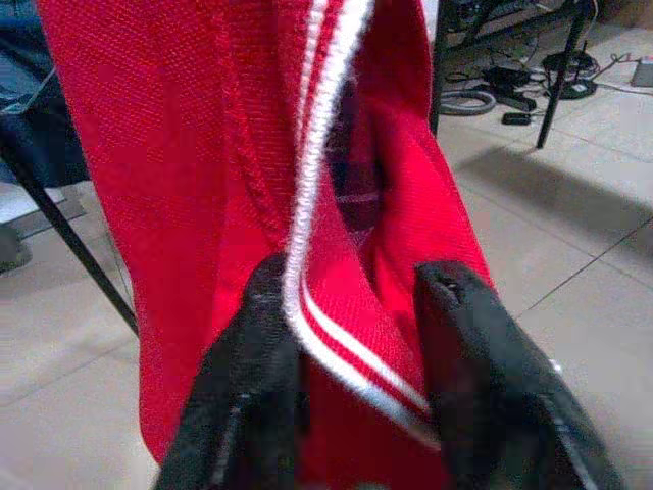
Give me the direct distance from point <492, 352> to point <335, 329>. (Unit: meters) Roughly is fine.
approx 0.03 meters
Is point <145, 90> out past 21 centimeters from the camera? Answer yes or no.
no
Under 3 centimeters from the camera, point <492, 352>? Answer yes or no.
no
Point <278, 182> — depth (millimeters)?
I'd estimate 87 millimeters.
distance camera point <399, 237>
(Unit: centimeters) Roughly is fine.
I'd estimate 12 centimeters.
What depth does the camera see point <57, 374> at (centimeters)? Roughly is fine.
Point <57, 374> sits about 94 centimeters away.
